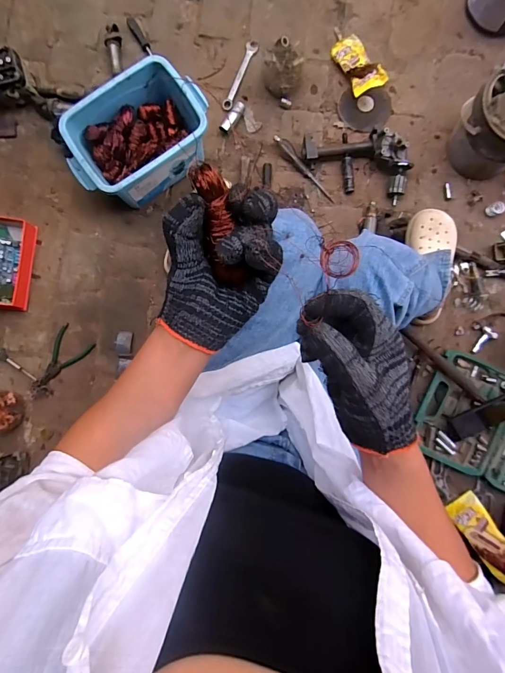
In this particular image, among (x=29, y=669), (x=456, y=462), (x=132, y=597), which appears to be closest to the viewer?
(x=29, y=669)

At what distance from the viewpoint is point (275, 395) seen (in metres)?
0.513

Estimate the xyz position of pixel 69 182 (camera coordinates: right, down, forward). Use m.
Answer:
(-0.446, -0.376, 0.887)

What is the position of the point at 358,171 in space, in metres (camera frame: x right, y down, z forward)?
(0.250, -0.388, 0.854)

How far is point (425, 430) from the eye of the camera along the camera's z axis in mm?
836

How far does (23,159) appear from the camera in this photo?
87.3cm

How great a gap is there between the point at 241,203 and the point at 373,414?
0.183m

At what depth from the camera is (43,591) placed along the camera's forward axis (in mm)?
173

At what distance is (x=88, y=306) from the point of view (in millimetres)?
874

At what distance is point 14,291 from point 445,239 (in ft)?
3.149

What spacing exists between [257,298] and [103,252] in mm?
692

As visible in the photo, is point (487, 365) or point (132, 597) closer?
point (132, 597)

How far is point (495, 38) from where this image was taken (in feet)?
2.686

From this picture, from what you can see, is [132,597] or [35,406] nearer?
[132,597]

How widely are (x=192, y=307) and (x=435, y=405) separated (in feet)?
2.422

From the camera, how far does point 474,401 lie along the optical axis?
81.5 centimetres

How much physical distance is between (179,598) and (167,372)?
17.4 centimetres

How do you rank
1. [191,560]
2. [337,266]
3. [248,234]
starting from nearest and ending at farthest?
1. [191,560]
2. [248,234]
3. [337,266]

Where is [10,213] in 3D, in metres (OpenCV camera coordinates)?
(-0.591, -0.300, 0.887)

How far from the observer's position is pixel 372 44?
840 millimetres

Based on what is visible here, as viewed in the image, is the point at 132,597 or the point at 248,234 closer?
the point at 132,597

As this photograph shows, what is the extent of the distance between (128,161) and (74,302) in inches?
13.71

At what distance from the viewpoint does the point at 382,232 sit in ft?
2.702
